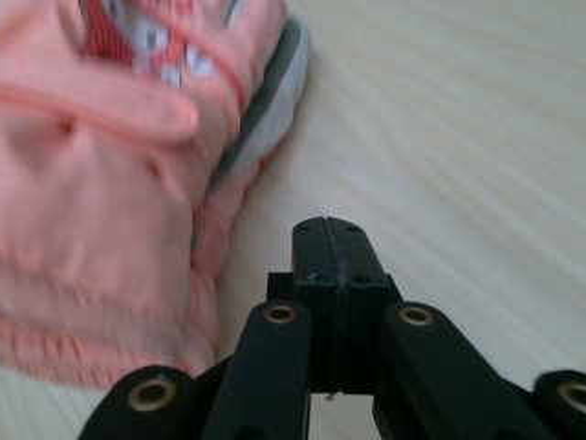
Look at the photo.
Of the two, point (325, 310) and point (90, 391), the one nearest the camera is point (325, 310).
